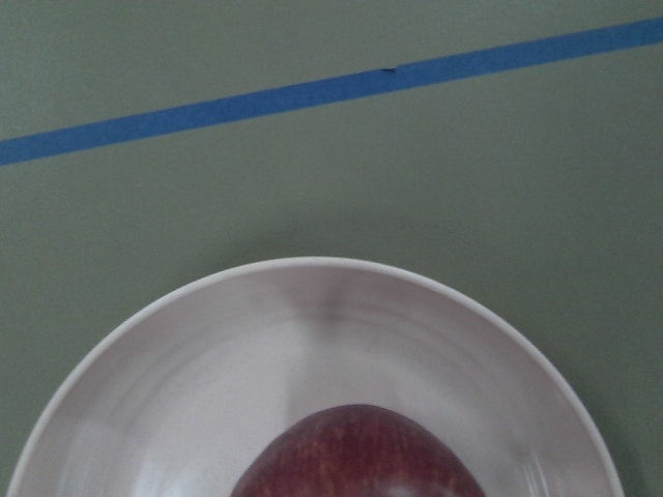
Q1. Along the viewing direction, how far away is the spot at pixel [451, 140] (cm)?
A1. 18.4

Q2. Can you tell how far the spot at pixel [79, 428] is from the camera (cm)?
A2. 16.1

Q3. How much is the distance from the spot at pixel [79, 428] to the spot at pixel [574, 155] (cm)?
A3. 20.2

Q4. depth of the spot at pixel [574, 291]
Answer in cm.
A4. 17.8

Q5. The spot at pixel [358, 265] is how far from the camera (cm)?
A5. 15.6

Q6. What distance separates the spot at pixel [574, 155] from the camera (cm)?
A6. 18.3

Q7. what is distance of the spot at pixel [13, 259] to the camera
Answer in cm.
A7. 18.5

